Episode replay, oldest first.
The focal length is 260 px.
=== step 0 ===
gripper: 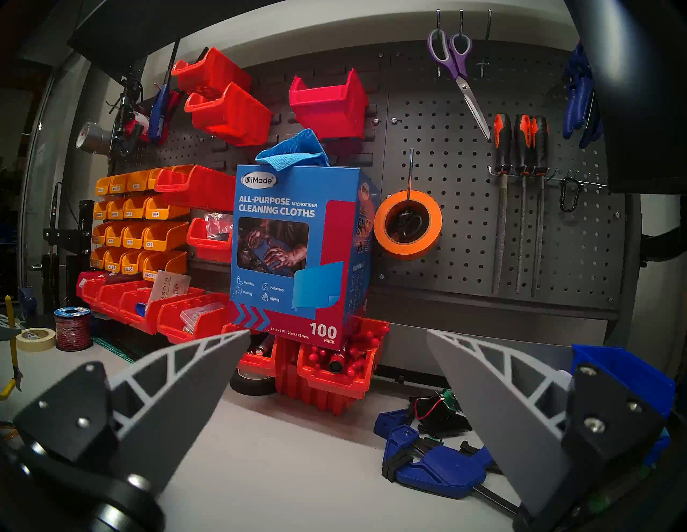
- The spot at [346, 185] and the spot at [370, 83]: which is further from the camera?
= spot at [370, 83]
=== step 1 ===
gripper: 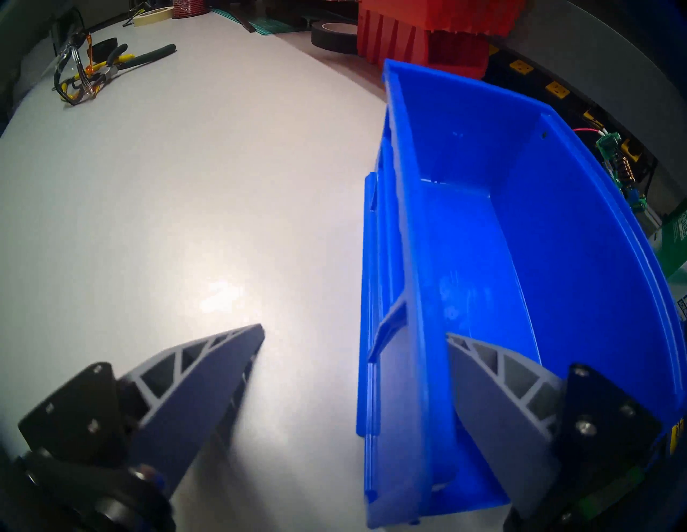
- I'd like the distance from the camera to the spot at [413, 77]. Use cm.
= 13.6
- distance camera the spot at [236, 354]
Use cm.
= 9.3
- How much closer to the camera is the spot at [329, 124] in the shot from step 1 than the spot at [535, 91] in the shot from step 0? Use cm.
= 18.0
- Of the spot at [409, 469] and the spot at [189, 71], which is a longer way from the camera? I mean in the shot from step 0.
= spot at [189, 71]
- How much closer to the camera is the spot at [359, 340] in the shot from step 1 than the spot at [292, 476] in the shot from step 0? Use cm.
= 17.1
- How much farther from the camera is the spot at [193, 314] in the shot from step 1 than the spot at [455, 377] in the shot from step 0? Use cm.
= 3.1
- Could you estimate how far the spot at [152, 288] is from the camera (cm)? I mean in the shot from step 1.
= 12.3
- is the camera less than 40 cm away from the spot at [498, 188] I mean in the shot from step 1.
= Yes
